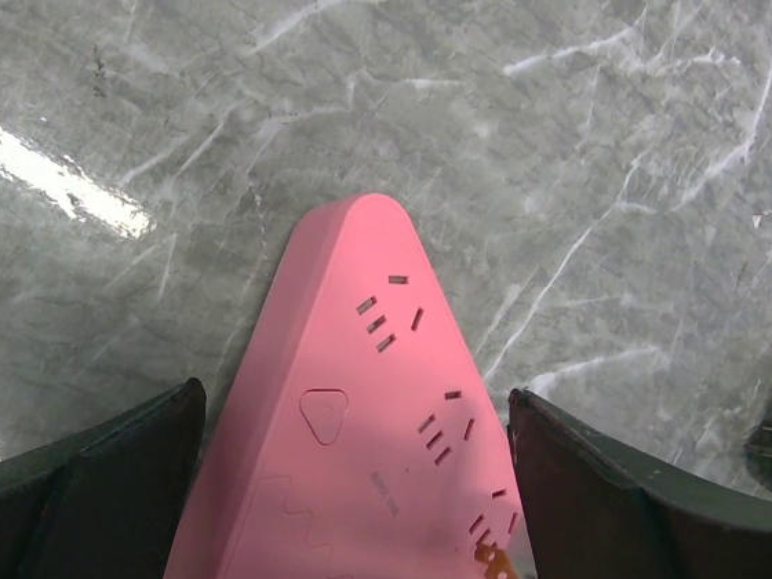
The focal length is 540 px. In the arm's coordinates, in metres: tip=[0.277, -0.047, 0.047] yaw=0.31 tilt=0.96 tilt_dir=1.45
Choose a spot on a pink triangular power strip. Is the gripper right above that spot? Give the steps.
Pink triangular power strip: pixel (354, 479)
Going straight down, the gripper lands at: (354, 398)
Error right in the picture: about -0.001 m
Error up in the picture: about -0.022 m
Picture right, in the arm's axes = (cos(yaw), sin(yaw)) = (cos(0.31), sin(0.31)) = (0.952, 0.305)
Picture up, in the arm's axes = (-sin(yaw), cos(yaw)) = (-0.305, 0.952)
Move = error right * picture right + error up * picture up = -0.001 * (0.952, 0.305) + (-0.022) * (-0.305, 0.952) = (0.006, -0.021) m
New position = tip + move = (0.277, -0.047) + (0.006, -0.021) = (0.283, -0.068) m
Distance to move = sqrt(0.006^2 + (-0.021)^2) = 0.022 m
Lined up (within 0.02 m)? 0.022 >= 0.02, so no
